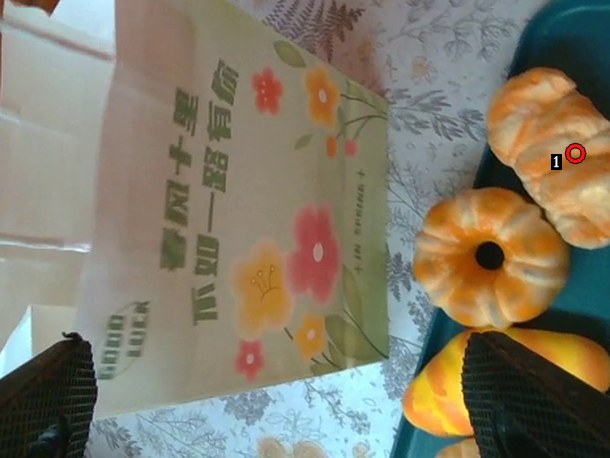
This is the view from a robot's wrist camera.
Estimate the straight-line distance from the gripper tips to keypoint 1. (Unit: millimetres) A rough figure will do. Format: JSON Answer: {"answer_mm": 258}
